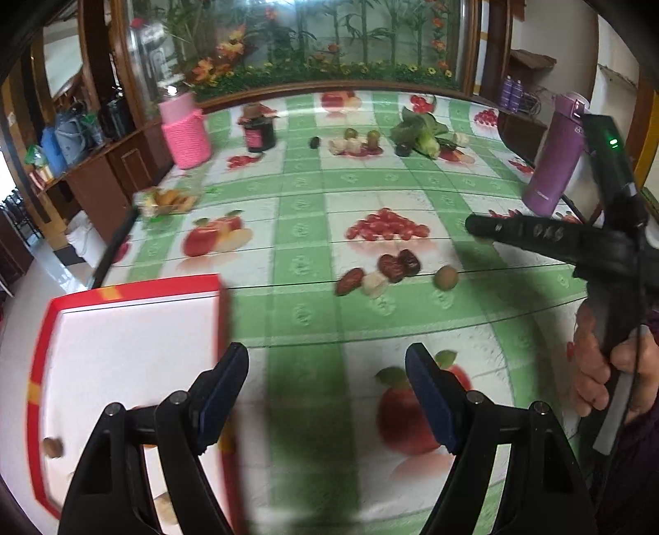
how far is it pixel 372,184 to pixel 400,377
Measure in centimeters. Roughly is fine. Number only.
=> 25
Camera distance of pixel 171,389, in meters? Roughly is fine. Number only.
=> 0.16
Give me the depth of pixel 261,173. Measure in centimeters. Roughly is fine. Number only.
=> 35
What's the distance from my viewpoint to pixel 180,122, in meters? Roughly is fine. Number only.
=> 0.32
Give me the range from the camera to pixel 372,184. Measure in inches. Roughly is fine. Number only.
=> 13
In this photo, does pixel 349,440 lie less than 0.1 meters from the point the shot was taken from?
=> Nope
